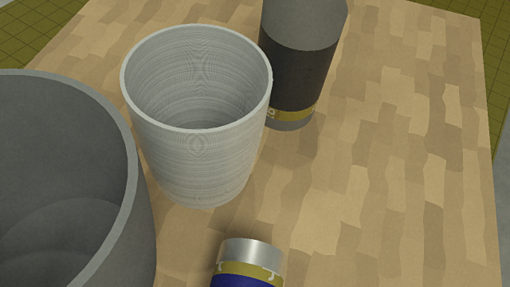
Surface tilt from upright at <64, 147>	3°
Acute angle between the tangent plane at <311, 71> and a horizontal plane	90°
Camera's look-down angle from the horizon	55°
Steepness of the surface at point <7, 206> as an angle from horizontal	84°
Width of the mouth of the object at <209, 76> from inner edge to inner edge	3 in
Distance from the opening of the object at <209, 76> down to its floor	4 in
